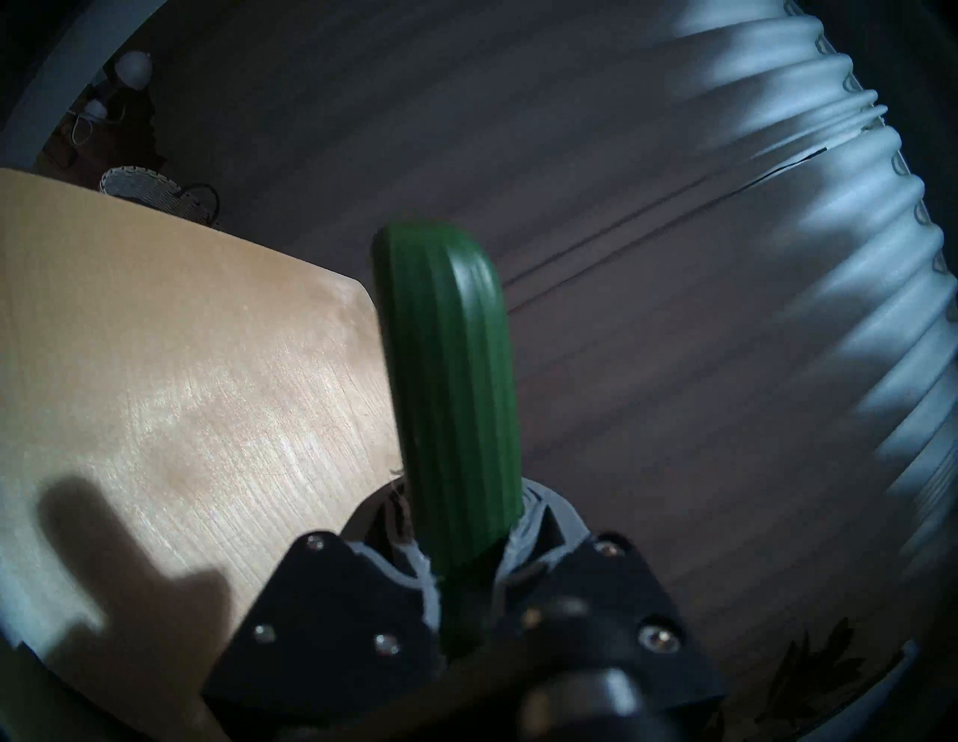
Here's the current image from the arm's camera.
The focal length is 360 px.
[request] Test: the cucumber @ (451, 388) width greater than 70 millimeters?
[reply] no
[request] Sanity check: how long is the cucumber @ (451, 388) really, in millimeters? Tell me briefly.
[reply] 77 millimeters.
